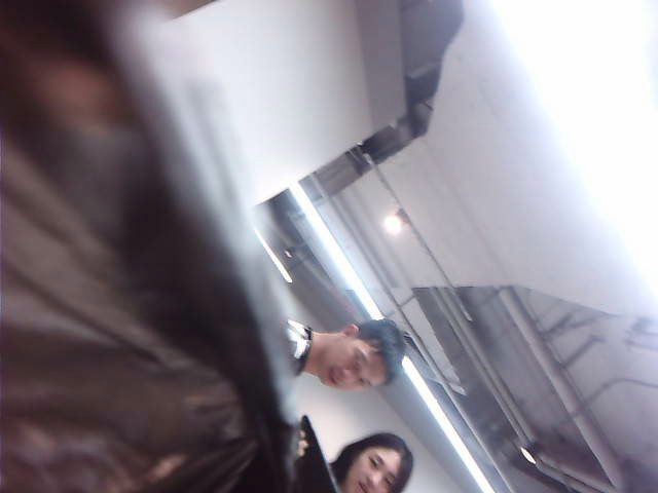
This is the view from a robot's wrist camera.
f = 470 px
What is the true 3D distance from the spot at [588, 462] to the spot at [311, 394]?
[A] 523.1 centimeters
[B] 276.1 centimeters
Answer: [B] 276.1 centimeters
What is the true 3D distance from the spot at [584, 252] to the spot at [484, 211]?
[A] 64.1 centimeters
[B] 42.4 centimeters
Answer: [A] 64.1 centimeters
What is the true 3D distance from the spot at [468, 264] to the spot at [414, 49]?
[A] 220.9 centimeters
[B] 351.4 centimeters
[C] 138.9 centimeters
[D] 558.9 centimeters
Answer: [C] 138.9 centimeters
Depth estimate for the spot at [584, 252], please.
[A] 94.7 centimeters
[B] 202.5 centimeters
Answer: [B] 202.5 centimeters
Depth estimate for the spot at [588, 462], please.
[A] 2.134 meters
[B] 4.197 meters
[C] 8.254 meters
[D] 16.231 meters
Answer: [B] 4.197 meters
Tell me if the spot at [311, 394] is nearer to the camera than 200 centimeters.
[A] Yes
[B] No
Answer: [B] No
